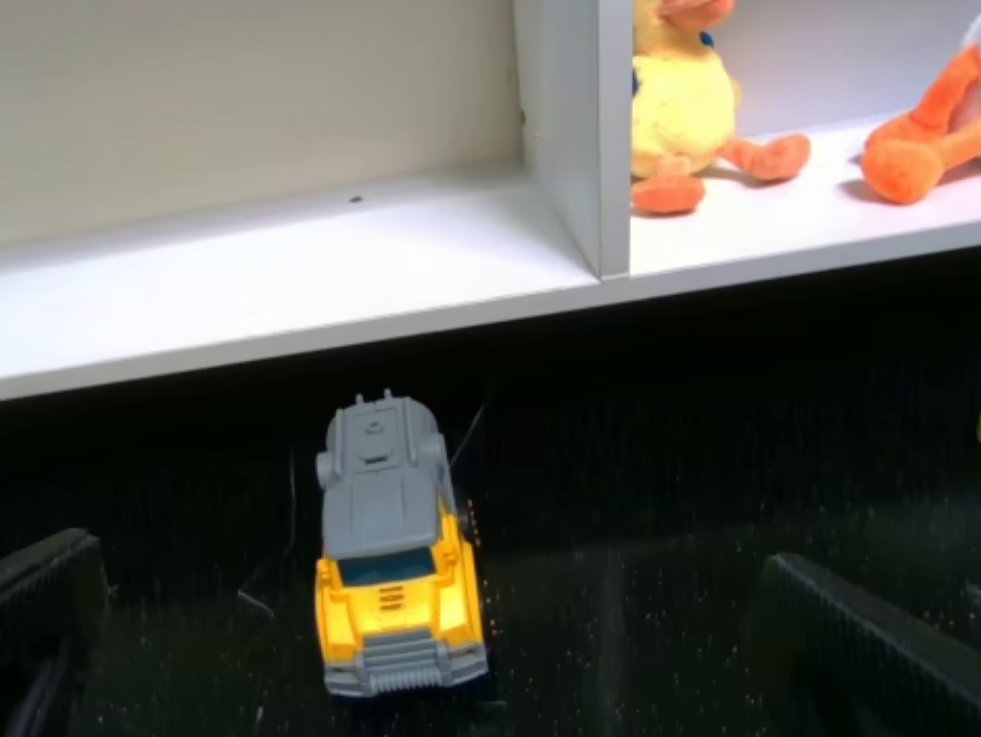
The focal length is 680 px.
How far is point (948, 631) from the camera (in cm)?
23.1
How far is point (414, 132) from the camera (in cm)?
44.0
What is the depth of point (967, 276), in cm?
40.3
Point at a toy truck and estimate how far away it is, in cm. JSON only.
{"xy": [395, 573], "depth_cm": 22.7}
